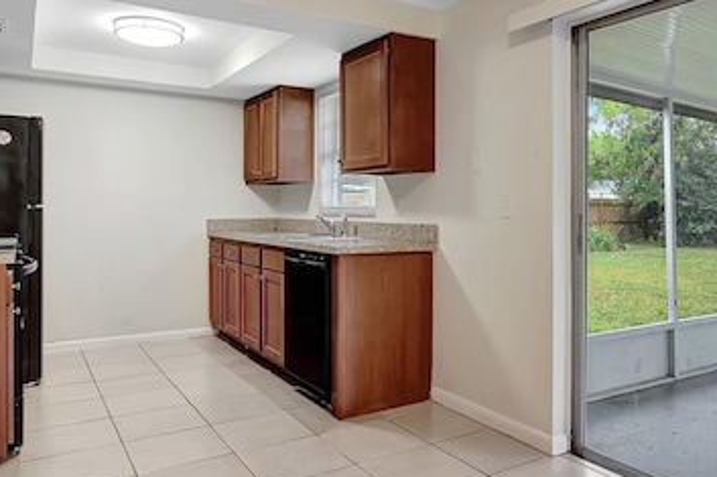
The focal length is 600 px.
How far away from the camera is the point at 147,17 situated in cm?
400

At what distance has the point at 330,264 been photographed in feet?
11.6

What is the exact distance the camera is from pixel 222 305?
5.44 m

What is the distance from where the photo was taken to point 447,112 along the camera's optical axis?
361cm

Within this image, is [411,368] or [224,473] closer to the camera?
[224,473]

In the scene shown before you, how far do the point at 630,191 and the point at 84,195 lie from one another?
442 centimetres

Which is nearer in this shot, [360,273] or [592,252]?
[592,252]

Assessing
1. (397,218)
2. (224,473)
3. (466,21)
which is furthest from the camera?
(397,218)

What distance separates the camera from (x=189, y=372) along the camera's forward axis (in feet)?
14.9

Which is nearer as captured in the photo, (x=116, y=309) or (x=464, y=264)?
(x=464, y=264)

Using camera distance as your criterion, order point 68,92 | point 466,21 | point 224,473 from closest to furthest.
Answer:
1. point 224,473
2. point 466,21
3. point 68,92

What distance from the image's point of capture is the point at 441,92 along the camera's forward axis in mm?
3662

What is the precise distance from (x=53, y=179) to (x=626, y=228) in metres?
4.51

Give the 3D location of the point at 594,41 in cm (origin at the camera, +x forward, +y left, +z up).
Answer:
(283, -119, 99)

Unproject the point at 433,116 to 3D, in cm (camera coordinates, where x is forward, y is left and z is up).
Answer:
(372, -49, 78)

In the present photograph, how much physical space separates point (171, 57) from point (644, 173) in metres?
4.01

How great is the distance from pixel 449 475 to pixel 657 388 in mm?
1174

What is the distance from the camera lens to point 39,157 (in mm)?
4357

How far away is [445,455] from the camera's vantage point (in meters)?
2.92

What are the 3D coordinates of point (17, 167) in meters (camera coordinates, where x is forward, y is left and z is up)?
(4.28, 2.25, 0.49)

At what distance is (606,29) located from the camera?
8.99 feet

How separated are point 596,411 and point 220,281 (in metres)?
3.46

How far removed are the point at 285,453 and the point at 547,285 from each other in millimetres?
1521
